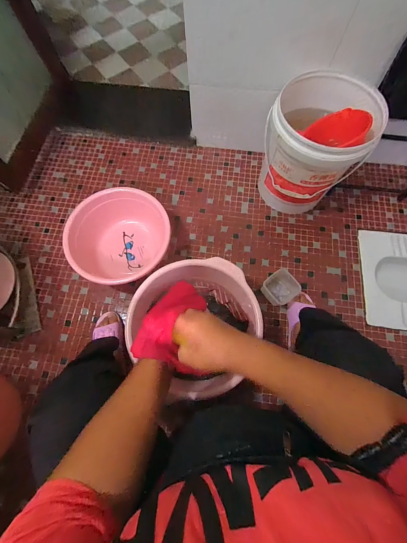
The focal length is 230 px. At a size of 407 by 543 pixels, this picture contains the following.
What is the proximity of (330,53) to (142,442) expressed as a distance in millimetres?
1030

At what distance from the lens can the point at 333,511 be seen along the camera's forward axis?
171 mm

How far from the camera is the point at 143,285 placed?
65.8cm

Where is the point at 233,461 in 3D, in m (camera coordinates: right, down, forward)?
(0.031, 0.198, 0.237)

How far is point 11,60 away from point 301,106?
3.477 feet

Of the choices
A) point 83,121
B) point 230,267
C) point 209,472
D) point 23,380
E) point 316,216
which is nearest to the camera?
point 209,472

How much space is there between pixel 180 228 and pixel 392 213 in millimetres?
870

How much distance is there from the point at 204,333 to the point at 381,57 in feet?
2.973

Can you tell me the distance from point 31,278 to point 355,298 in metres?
1.212

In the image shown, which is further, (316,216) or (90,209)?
(316,216)

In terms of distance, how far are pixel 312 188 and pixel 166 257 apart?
1.888 feet

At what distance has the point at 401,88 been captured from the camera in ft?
2.181

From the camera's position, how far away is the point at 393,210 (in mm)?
933

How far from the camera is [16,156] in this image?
36.44 inches

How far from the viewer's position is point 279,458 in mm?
222

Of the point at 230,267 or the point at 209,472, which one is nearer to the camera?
the point at 209,472

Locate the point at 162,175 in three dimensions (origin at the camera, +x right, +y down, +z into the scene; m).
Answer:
(-0.182, -0.425, 1.009)

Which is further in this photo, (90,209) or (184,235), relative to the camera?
(184,235)

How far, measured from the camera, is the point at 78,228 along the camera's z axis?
0.803 m

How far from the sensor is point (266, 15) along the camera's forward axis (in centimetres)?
66.4

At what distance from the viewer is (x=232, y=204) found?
96.3 cm

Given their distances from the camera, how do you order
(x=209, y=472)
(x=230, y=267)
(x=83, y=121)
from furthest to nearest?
(x=83, y=121)
(x=230, y=267)
(x=209, y=472)

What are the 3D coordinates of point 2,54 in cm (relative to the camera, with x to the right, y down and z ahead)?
(-70.2, -75.6, 79.3)
